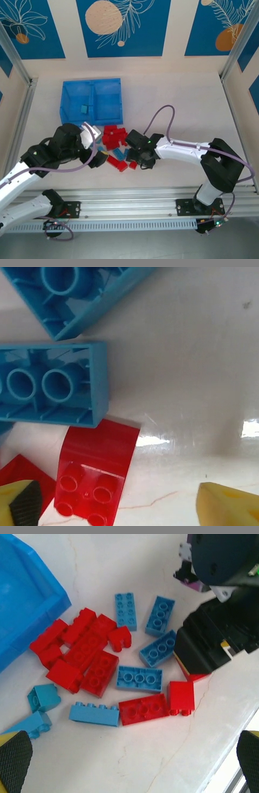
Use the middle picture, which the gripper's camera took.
[request] In the real world, how long is the small red brick located at (95,475)?
A: 4.9cm B: 3.3cm C: 2.2cm D: 7.3cm
[reply] A
[request] Give your best guess for how wide the small red brick located at (95,475) is.
A: 6.4cm B: 3.1cm
[reply] B
[request] I'd like to know the distance between the upturned light-blue brick located at (27,386) and the small red brick located at (95,475).
A: 2.5cm B: 4.8cm
[reply] B
